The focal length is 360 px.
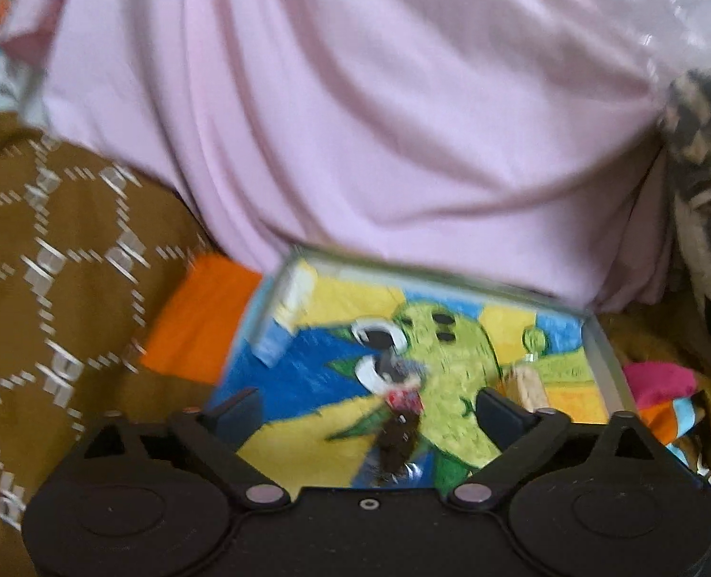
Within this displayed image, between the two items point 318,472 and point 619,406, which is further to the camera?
point 619,406

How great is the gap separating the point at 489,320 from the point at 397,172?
179mm

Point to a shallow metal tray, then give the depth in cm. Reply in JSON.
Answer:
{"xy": [602, 359], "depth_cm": 31.4}

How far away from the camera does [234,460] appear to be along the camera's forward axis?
70 mm

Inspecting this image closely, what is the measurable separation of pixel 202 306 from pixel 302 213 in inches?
4.83

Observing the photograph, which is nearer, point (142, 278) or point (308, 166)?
point (142, 278)

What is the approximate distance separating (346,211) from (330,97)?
0.11 m

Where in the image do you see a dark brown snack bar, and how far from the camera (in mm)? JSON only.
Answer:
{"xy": [398, 429], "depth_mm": 247}

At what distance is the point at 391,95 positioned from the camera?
299 mm

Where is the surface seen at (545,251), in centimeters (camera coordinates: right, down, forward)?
(22.2, -4.5, 37.3)

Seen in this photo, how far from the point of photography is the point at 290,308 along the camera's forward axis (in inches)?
12.37

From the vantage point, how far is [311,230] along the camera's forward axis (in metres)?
0.33

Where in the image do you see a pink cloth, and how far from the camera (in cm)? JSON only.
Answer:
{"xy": [365, 121], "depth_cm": 31.2}

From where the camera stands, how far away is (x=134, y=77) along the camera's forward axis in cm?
25.3

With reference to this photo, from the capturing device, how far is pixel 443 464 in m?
0.23

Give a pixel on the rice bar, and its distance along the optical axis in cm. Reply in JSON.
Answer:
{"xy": [526, 387], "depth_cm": 25.0}

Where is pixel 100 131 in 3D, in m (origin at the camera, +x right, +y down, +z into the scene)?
(-0.261, -0.163, 0.266)

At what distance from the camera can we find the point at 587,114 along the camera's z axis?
0.32 metres

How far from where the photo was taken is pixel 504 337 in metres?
0.34

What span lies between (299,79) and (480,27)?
0.19 m
